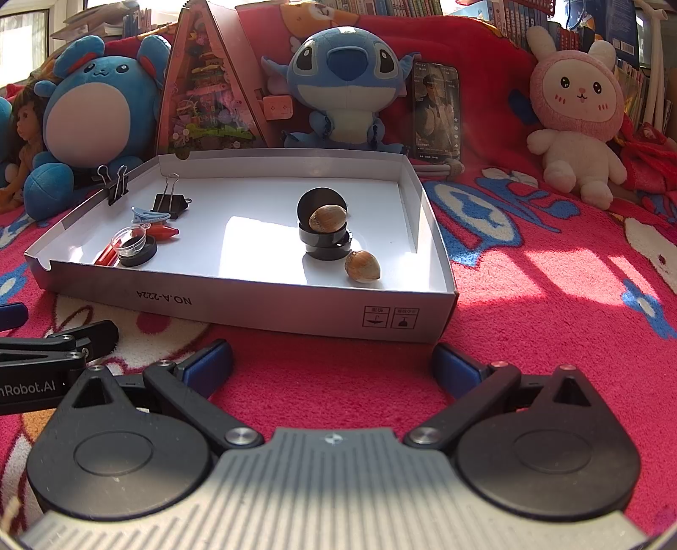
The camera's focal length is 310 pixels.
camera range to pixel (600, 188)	31.3 centimeters
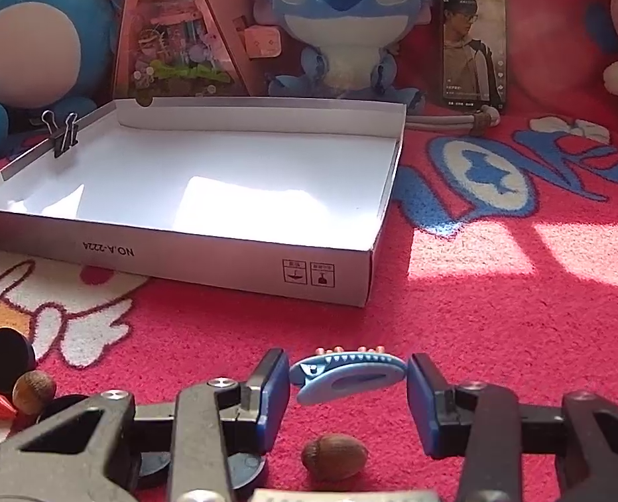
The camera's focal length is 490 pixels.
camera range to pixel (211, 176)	37.7 centimeters
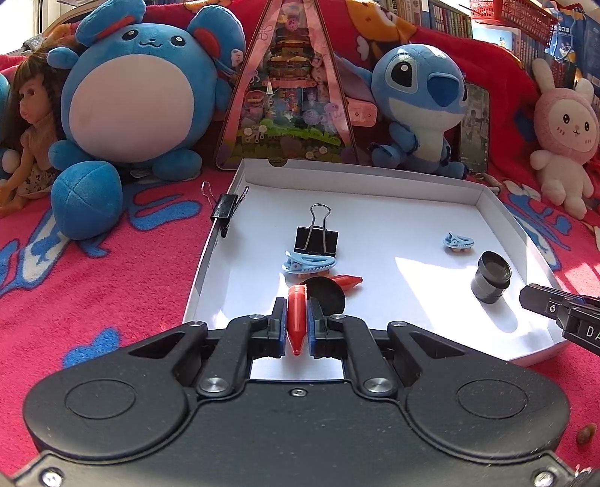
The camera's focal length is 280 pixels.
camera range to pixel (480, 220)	28.6 centimeters
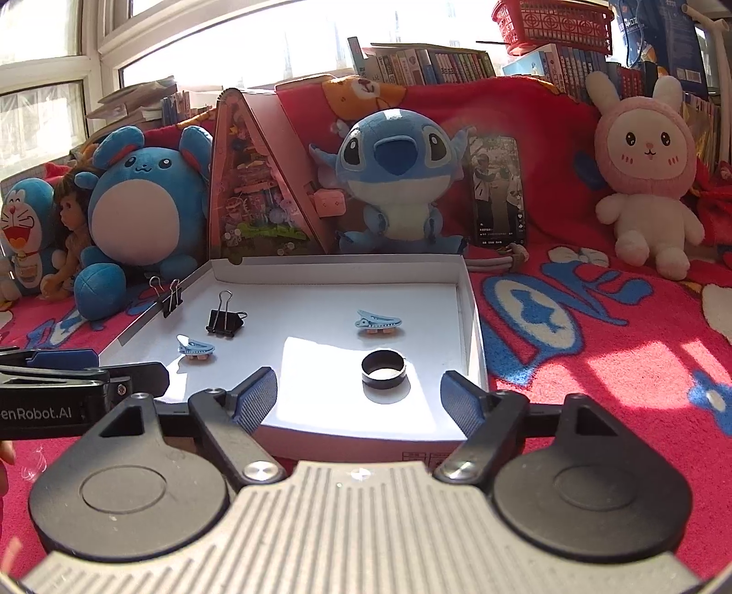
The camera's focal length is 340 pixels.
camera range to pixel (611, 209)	37.1 centimeters
